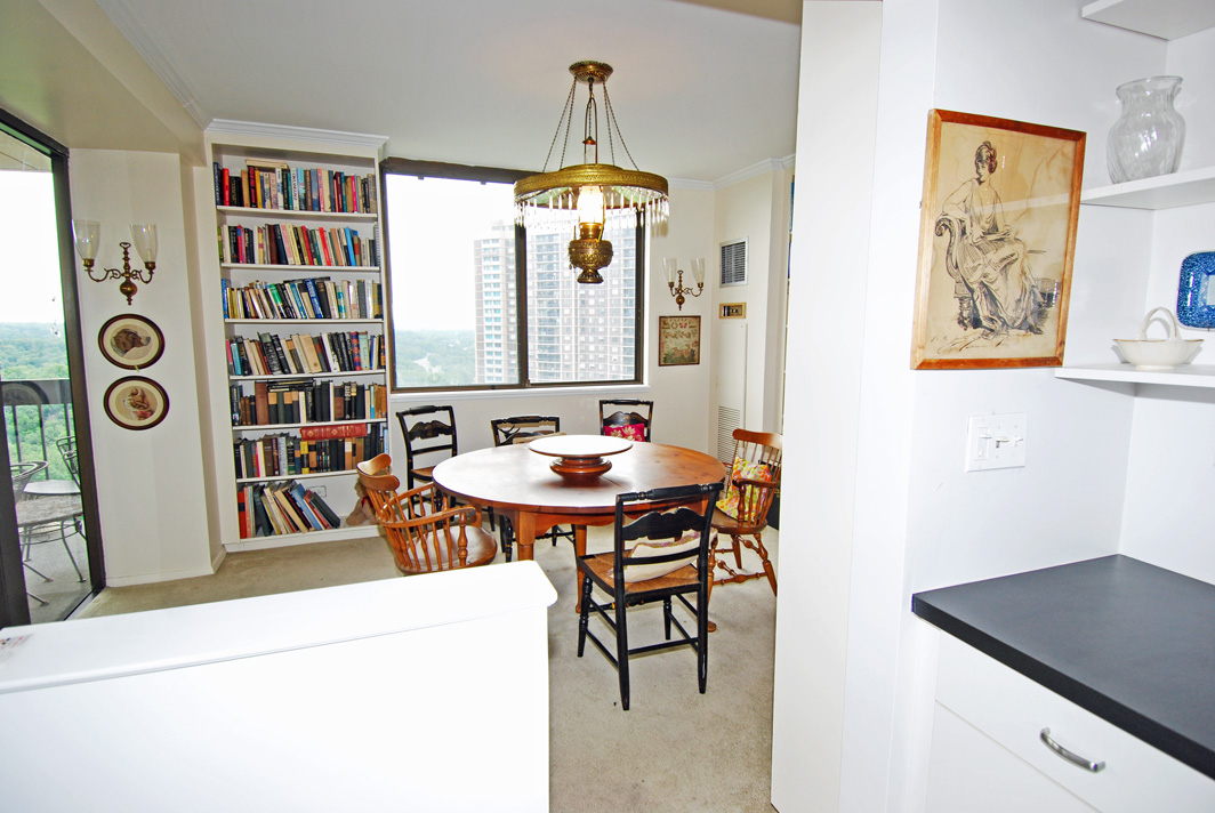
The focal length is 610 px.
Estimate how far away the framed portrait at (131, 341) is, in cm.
304.8
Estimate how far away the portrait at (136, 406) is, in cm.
308.5
